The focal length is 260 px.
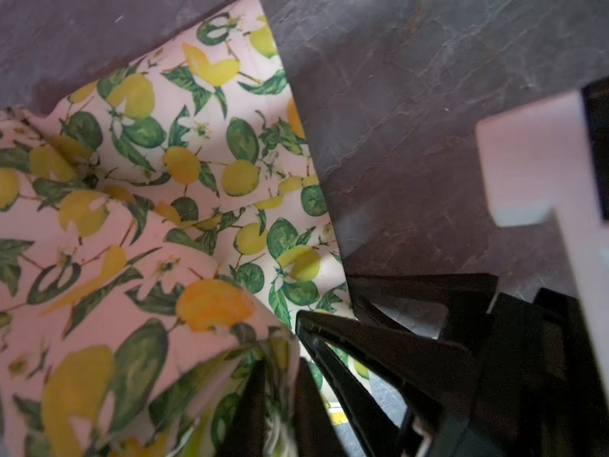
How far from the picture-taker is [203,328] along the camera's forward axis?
0.08 m

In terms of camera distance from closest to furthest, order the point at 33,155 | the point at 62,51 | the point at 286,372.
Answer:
the point at 286,372
the point at 33,155
the point at 62,51

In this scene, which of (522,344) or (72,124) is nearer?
(522,344)

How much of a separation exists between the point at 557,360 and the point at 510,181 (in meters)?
0.07

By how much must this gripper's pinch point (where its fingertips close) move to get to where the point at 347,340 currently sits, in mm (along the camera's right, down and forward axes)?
(28, -6, 17)

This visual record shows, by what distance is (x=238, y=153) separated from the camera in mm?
143

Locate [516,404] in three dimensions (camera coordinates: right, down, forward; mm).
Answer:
(63, 49, 84)

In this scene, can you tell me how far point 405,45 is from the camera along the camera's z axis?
0.16 m

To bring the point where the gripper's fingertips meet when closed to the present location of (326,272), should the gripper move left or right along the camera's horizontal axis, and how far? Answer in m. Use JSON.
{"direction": "right", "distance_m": 0.023}

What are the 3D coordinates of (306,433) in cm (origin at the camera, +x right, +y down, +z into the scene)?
(0.0, 4.7, 6.3)

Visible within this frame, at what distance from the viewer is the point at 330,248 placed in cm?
15.7

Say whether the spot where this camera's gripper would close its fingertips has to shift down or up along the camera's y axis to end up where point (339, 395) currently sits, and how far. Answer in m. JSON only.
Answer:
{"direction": "down", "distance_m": 0.026}

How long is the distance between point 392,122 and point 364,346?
0.402 ft

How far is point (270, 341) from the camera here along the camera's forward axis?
0.280 ft

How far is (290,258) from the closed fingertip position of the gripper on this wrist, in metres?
0.07

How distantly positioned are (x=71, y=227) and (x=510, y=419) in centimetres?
16.7

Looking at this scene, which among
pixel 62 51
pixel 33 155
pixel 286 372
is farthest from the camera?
pixel 62 51

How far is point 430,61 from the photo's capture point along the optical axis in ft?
0.52

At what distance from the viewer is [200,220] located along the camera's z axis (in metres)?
0.16

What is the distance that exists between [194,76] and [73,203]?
0.266ft

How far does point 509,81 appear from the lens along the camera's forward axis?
6.37 inches

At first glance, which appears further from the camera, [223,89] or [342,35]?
[342,35]

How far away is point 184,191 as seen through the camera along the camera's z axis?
0.15m

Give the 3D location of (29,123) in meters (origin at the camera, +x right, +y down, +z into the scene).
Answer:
(-0.155, -0.055, 0.130)

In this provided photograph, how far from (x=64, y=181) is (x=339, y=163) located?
5.88 inches

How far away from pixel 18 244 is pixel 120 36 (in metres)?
0.13

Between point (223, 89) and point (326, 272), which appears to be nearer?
point (223, 89)
